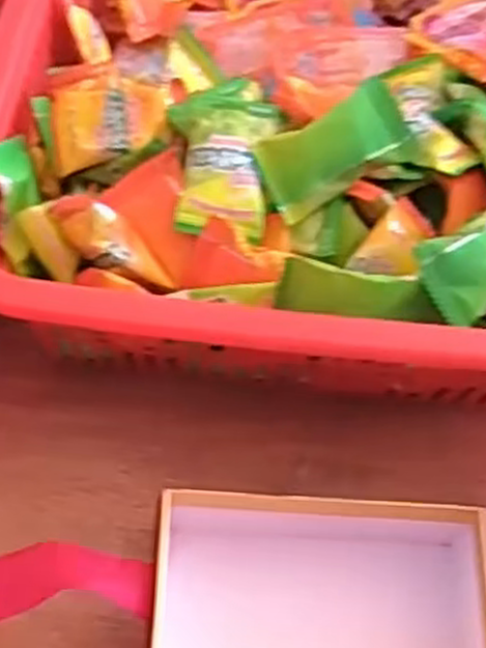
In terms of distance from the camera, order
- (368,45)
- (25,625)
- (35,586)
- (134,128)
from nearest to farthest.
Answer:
(35,586) → (25,625) → (134,128) → (368,45)

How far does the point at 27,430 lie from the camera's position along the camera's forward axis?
0.41 m

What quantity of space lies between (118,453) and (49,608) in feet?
0.28

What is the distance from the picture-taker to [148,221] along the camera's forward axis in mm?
362

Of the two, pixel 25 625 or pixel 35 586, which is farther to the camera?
pixel 25 625

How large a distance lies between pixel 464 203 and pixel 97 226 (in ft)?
0.53

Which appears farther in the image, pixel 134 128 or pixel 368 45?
pixel 368 45

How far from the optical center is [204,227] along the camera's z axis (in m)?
0.36

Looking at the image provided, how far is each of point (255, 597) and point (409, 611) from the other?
0.227 feet

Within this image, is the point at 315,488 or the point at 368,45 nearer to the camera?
the point at 315,488

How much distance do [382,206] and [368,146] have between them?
26mm

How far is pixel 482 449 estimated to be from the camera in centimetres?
40.8

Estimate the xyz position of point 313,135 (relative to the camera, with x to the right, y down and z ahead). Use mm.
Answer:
(28, -78, 370)

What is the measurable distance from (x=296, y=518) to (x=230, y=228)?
5.44 inches

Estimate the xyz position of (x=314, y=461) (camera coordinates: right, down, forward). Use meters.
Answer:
(0.035, 0.069, 0.407)

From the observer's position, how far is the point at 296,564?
376mm

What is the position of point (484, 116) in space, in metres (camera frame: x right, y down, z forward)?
(0.108, -0.091, 0.406)

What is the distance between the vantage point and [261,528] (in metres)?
0.38

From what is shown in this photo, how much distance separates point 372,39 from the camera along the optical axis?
0.50m

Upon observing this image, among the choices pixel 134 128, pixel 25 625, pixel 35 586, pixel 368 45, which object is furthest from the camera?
pixel 368 45

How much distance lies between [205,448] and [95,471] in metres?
0.06

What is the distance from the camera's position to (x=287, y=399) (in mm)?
420

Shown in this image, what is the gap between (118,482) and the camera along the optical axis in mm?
394
